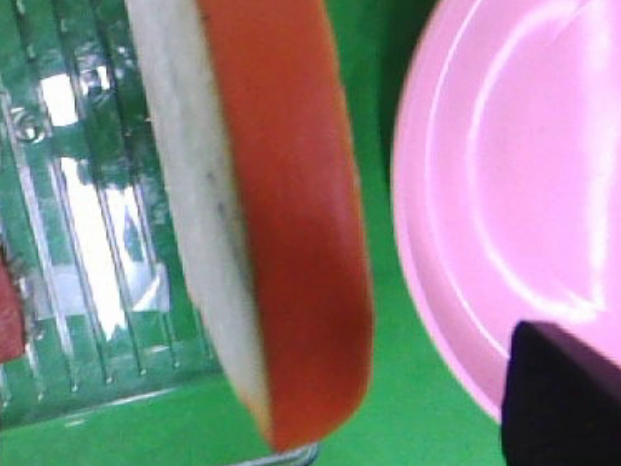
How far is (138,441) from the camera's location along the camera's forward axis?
0.892ft

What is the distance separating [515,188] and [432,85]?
0.048 metres

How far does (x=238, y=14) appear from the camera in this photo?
0.374 feet

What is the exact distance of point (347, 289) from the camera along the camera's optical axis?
0.125 m

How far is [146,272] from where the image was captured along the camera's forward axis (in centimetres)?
25.6

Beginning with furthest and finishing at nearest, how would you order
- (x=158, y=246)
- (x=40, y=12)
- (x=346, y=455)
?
1. (x=346, y=455)
2. (x=158, y=246)
3. (x=40, y=12)

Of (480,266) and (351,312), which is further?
(480,266)

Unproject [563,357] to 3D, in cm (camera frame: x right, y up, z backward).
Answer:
(3.2, -1.5, -10.8)

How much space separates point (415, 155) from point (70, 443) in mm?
145

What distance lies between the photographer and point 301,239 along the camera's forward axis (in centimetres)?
11.9

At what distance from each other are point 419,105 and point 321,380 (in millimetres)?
123

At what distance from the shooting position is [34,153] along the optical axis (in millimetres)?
242

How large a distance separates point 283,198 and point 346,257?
0.047ft

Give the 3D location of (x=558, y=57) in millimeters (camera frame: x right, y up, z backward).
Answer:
(75, 54, -253)

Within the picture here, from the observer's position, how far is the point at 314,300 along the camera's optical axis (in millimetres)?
122

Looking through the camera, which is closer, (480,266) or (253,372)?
(253,372)

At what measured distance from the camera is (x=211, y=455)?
0.277m

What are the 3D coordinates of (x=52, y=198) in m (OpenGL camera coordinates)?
(-0.079, 0.011, -0.246)

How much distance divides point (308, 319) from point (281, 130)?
29 millimetres

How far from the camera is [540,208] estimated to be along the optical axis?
0.265m

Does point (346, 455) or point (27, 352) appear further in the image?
point (346, 455)

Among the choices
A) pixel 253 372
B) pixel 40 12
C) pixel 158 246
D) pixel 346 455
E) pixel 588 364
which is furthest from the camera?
pixel 346 455

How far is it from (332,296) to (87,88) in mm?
146
